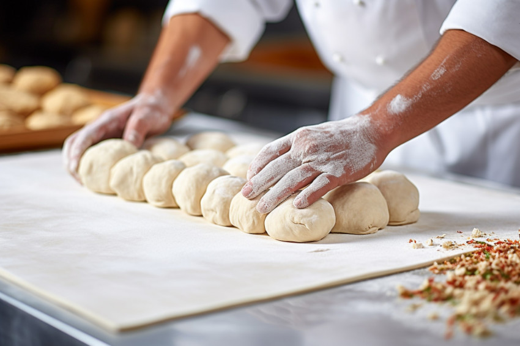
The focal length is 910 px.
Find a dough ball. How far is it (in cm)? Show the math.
Position in the image: (300, 221)
Edge pixels: (265, 225), (335, 217)
Size in pixels = sqrt((335 - 265)**2 + (225 - 217)**2) = 70 px
Physical size ~ 7.8 cm
Depth = focal length * physical size / size in pixels = 910 * 7.8 / 70 = 101.4 cm
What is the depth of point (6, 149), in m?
1.399
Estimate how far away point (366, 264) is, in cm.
94.0
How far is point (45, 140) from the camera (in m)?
1.430
